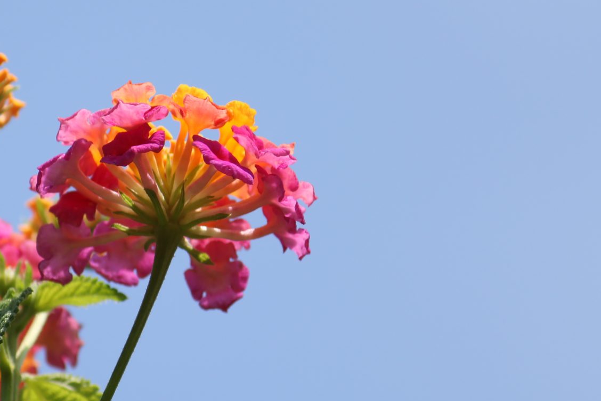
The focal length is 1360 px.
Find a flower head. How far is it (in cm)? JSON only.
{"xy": [167, 192], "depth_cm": 16.5}
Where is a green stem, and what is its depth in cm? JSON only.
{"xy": [5, 380], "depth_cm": 17.2}
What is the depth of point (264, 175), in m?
0.161
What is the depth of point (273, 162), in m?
0.159
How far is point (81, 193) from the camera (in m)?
0.165
